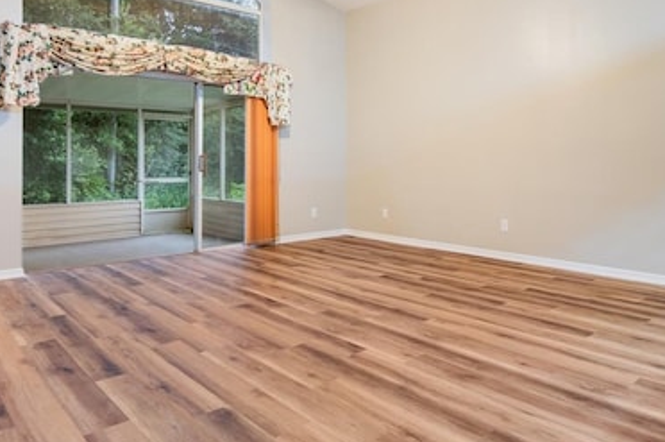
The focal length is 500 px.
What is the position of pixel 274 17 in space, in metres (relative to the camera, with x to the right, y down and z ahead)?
(-0.74, -2.62, 6.19)

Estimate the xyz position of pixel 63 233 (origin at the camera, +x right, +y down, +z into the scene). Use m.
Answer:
(-3.99, 0.16, 7.51)

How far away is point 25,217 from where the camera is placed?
7199 mm

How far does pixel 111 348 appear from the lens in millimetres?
2906

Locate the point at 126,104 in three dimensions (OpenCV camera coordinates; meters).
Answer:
(-3.38, -1.92, 8.07)

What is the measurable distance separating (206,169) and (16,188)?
2.04m

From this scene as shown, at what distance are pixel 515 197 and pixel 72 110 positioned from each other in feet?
22.1

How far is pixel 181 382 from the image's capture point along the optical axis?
2466mm

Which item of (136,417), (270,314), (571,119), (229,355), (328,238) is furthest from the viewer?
(328,238)

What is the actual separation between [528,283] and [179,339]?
9.52 feet

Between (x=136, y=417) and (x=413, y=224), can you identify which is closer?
(x=136, y=417)

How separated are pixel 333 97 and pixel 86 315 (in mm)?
4462

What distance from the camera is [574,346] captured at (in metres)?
2.90

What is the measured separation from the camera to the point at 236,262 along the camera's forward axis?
17.6 feet

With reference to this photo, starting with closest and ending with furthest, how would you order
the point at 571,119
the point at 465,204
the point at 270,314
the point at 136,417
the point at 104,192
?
the point at 136,417 < the point at 270,314 < the point at 571,119 < the point at 465,204 < the point at 104,192

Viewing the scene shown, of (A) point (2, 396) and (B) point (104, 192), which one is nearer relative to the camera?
(A) point (2, 396)

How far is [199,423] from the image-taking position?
2087mm

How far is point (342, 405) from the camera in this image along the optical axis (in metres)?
2.23

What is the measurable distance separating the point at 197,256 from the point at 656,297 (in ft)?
14.4

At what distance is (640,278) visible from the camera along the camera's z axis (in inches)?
174

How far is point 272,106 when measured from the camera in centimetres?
613

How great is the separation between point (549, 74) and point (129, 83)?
6.22 metres
